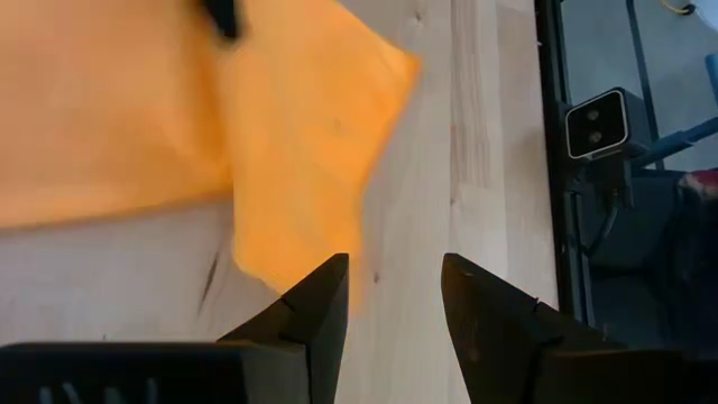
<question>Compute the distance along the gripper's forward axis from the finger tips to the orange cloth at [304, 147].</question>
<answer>10.8 centimeters</answer>
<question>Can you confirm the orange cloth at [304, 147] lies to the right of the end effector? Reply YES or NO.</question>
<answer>NO</answer>
